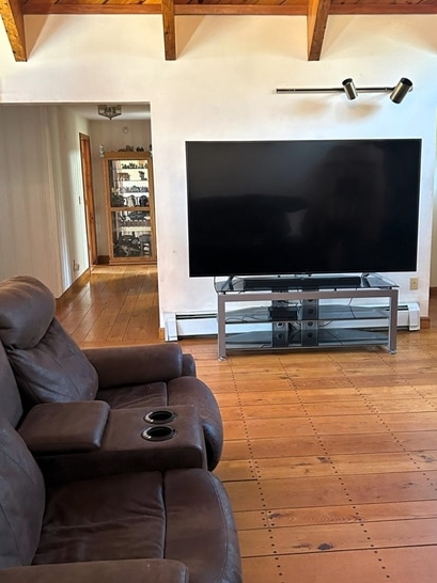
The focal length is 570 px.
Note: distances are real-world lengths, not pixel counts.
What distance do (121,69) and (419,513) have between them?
3.98 metres

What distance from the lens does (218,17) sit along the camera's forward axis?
466 cm

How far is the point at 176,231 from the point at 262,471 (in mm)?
2646

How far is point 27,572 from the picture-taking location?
132 cm

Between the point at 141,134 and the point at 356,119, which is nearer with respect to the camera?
the point at 356,119

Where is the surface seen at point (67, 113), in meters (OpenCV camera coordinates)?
(-1.99, -2.35, 7.47)

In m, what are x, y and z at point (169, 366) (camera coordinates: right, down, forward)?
(-0.24, 0.37, 2.82)

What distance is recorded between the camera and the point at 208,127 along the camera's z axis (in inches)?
191

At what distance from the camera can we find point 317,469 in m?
2.88

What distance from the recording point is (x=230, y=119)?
4849 millimetres

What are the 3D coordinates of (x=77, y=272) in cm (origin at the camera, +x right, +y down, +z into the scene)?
(-194, -26, 784)

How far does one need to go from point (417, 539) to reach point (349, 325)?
9.85 feet

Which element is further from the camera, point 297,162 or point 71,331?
point 71,331

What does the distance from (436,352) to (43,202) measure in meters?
4.34

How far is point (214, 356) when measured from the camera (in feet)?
15.4

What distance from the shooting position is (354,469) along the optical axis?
2.87 m

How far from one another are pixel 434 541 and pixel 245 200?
2.95 m

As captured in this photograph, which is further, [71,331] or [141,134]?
[141,134]

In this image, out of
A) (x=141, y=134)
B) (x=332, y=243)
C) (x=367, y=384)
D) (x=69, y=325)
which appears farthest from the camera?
(x=141, y=134)

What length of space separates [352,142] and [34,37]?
8.94ft

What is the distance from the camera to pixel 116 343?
16.4 feet

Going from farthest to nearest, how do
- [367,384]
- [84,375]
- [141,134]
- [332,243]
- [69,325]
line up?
[141,134]
[69,325]
[332,243]
[367,384]
[84,375]

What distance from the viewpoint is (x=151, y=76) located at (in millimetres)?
4737
